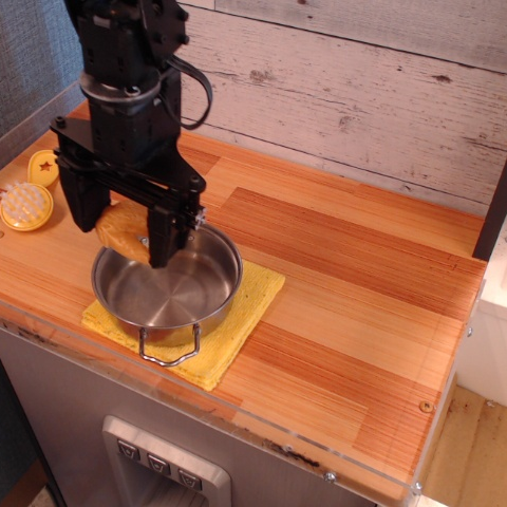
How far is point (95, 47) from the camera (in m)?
0.30
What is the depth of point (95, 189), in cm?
39.1
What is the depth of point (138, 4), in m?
0.30
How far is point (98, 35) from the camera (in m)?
0.29
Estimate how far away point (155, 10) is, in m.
0.28
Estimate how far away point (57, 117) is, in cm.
36.9
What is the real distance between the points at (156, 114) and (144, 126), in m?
0.01
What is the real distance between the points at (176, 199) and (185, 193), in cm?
0.6
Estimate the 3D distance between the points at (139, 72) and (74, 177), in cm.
8.7
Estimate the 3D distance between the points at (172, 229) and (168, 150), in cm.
4.4
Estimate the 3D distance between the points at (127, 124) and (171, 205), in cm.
4.9
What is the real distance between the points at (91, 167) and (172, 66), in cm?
7.7
